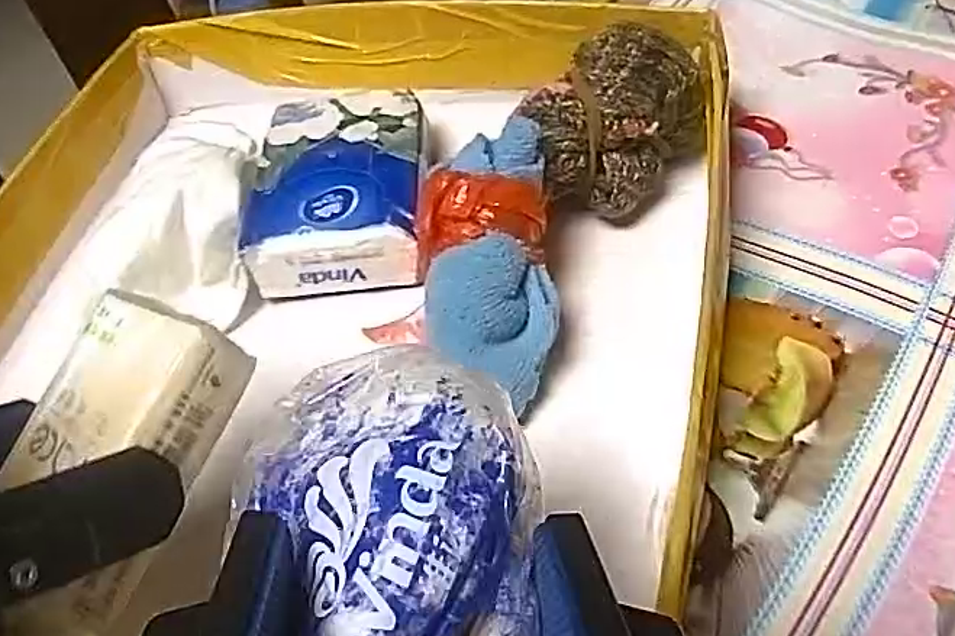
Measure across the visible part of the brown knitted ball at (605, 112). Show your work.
Actual size ≈ 4.2 cm
Opposite edges: (566, 73), (662, 169)
Apparent size = sqrt((662 - 566)^2 + (169 - 73)^2) = 136 px
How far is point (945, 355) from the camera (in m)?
0.214
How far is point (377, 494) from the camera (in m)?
0.118
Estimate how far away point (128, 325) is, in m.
0.182
